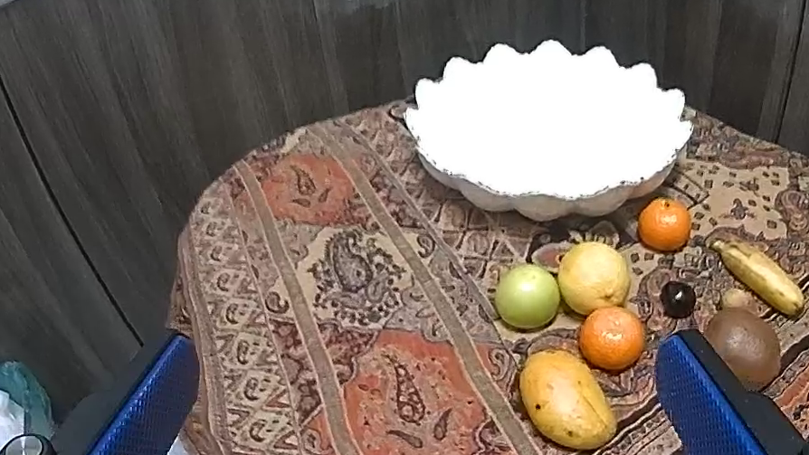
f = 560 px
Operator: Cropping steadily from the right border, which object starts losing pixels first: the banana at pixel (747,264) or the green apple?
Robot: the banana
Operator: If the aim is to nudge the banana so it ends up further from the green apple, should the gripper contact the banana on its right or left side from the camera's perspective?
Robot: left
